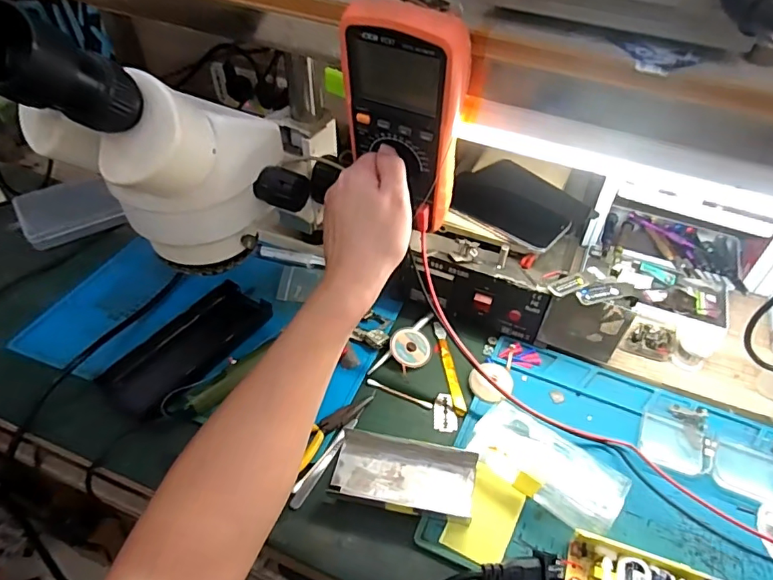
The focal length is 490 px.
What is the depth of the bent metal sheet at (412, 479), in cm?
44.0
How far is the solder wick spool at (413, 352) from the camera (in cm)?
53.1
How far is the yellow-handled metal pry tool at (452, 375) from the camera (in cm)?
52.9
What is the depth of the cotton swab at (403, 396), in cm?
50.3
